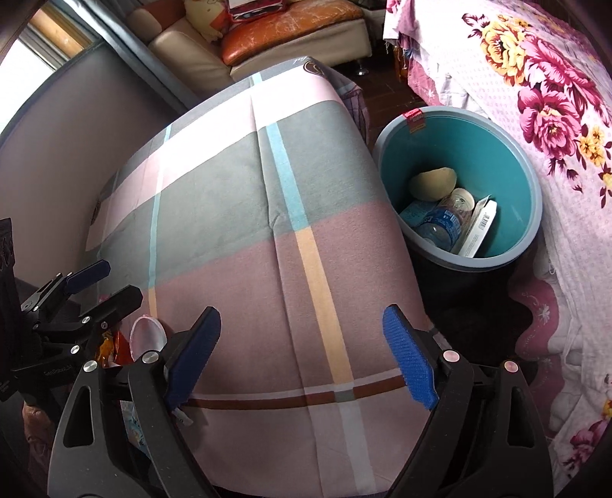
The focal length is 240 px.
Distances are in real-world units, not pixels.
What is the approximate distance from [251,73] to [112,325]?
105.1 centimetres

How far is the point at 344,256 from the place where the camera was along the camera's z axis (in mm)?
184

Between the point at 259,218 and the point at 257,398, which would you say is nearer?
the point at 257,398

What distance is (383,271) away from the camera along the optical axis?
0.170 metres

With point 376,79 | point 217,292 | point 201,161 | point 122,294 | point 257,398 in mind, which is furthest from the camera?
point 376,79

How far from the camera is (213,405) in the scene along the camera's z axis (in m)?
0.179

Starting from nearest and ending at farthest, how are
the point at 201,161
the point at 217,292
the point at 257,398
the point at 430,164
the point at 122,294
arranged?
the point at 122,294, the point at 257,398, the point at 217,292, the point at 201,161, the point at 430,164

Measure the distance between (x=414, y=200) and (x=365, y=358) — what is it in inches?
13.51

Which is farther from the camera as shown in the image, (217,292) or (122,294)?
(217,292)

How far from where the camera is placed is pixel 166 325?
8.96 inches

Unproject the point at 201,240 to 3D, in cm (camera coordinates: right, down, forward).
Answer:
(-11.1, -0.7, 24.4)

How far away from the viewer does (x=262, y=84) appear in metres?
0.314

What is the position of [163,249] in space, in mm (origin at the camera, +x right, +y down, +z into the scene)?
(-179, 4, 266)

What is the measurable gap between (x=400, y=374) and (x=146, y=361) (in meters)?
0.157

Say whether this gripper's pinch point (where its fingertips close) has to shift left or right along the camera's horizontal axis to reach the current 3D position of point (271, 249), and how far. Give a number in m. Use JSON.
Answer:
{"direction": "left", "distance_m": 0.028}

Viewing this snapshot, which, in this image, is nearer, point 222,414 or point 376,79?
point 222,414

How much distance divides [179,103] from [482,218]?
1.105m

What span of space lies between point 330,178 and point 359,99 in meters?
0.411

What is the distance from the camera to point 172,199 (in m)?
0.292

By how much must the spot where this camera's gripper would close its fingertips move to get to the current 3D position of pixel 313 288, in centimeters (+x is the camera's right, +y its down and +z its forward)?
(0.8, -0.4, 5.5)

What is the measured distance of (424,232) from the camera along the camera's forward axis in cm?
30.9

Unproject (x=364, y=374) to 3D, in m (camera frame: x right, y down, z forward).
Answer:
(0.046, 0.093, 0.150)

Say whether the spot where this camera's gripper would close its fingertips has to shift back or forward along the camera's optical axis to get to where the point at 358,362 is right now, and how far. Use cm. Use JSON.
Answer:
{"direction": "forward", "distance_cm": 2.5}

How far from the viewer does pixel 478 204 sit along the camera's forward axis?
313mm

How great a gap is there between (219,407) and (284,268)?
150 millimetres

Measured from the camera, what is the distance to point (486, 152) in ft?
0.839

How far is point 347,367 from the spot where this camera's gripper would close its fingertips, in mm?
67
